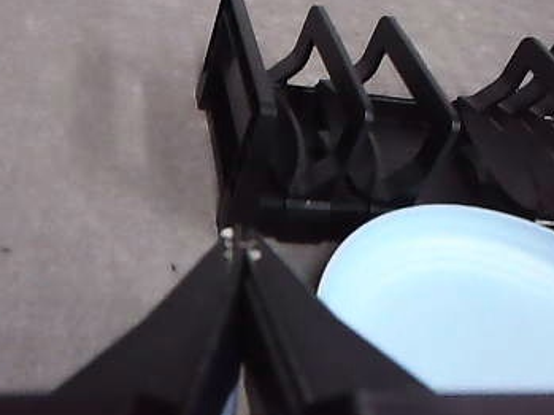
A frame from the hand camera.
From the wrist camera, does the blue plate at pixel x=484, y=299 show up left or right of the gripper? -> Right.
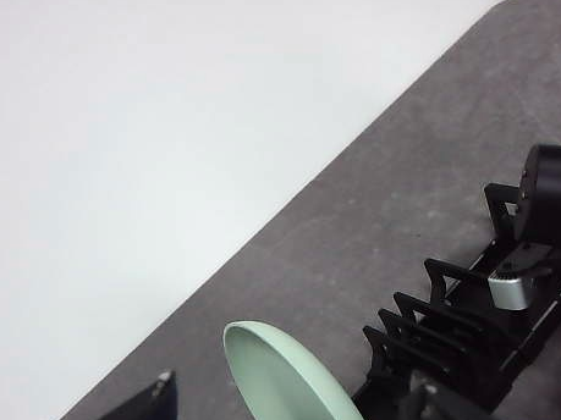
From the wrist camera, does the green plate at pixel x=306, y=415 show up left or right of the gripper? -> Right.
